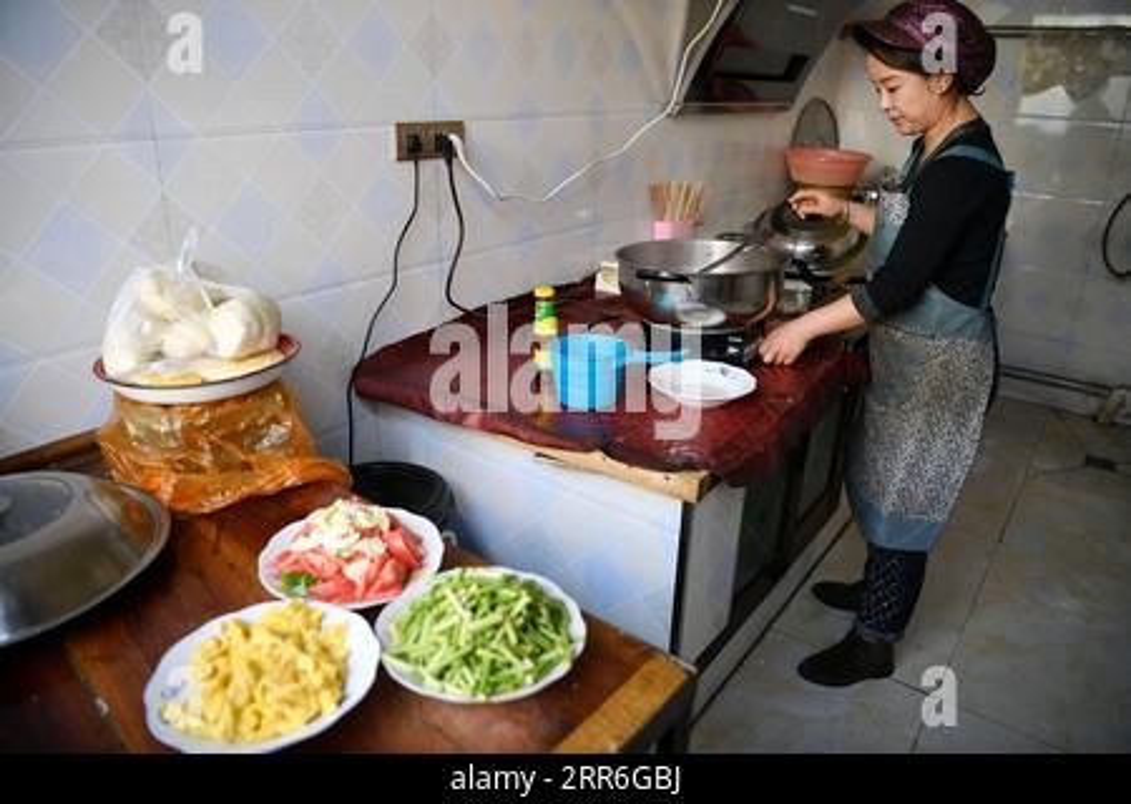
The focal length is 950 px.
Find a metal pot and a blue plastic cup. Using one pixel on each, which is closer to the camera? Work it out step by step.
Metal pot: at (697, 292), depth ≈ 181.1 cm
Blue plastic cup: at (594, 368), depth ≈ 163.4 cm
Depths: 163.4 < 181.1
Answer: blue plastic cup
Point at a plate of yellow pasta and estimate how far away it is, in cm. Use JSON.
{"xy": [262, 679], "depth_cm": 108.0}
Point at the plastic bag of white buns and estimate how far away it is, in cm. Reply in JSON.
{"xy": [187, 330], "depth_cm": 140.4}
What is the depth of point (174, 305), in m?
1.409
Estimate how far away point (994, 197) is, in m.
1.704
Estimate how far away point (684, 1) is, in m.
2.363
